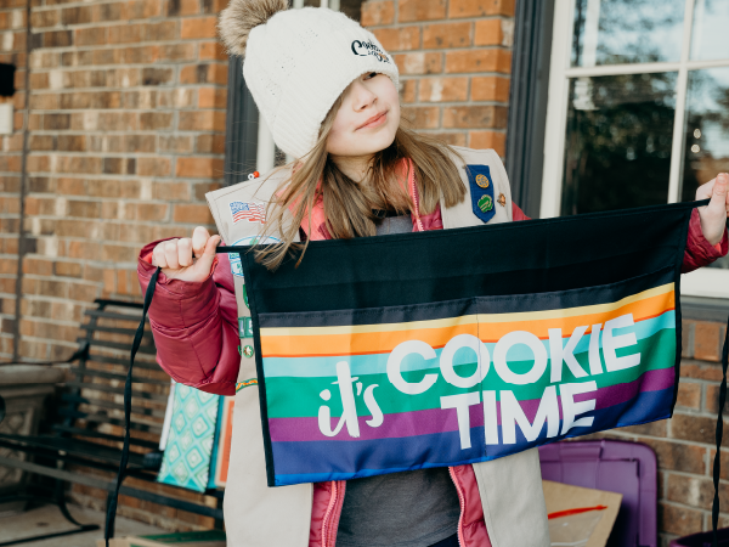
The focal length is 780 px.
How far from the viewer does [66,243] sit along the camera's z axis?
13.3 feet

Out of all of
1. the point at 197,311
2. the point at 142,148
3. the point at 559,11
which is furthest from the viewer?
the point at 142,148

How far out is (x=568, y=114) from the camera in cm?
301

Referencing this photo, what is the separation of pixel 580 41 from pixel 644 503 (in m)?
1.71

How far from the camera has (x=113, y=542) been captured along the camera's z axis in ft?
8.27

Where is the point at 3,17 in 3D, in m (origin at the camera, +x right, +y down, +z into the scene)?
(-1.99, -1.41, 4.27)

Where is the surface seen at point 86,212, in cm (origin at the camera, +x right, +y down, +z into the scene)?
(-142, -31, 397)

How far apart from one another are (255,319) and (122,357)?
8.38 feet

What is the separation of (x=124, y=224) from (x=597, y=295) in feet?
9.07

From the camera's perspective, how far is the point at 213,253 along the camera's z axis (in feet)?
4.66

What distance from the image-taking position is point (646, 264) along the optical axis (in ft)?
5.57

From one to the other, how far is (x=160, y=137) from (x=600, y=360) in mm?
2672

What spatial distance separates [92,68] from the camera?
393 centimetres

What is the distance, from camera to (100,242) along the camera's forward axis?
3922 mm

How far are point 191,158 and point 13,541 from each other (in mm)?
1949

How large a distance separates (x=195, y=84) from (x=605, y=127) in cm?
185

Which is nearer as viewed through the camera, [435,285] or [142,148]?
[435,285]

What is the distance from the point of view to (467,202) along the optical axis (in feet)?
5.40

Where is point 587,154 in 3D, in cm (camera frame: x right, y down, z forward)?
(91, -48, 317)

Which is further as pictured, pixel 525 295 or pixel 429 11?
pixel 429 11

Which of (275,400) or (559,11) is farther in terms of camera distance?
(559,11)

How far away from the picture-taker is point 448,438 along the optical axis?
5.02 ft

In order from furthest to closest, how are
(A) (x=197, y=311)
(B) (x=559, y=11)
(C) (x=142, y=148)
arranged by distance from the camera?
(C) (x=142, y=148), (B) (x=559, y=11), (A) (x=197, y=311)
